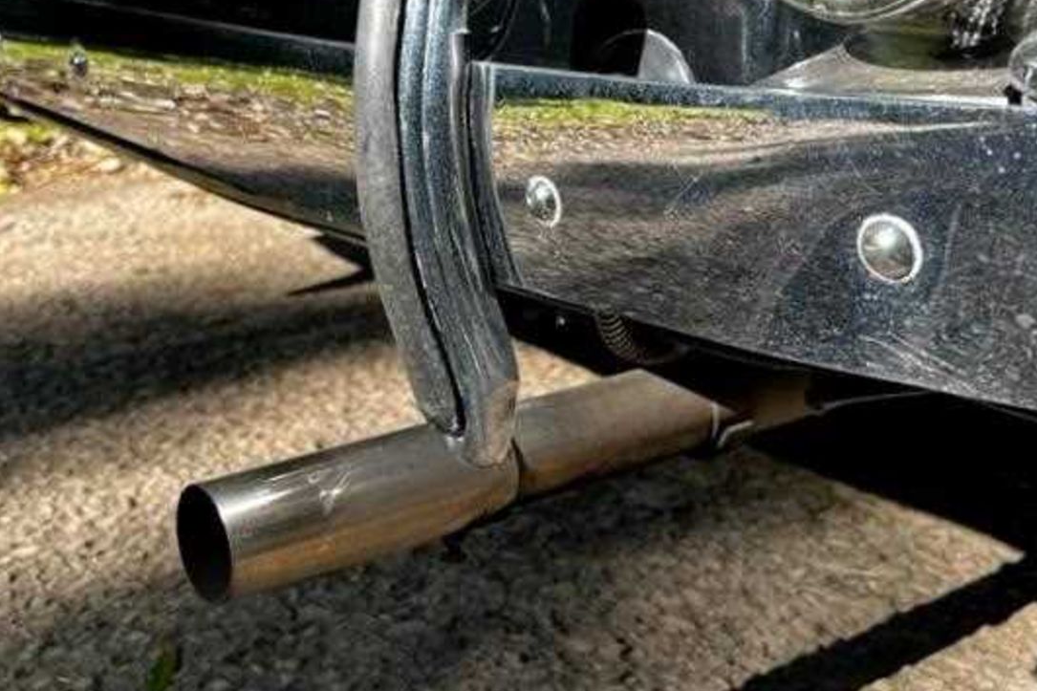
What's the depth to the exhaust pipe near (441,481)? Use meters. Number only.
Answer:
0.845
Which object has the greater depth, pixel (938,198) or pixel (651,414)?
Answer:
pixel (651,414)
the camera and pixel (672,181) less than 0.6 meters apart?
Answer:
No.
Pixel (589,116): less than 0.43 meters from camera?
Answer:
No.
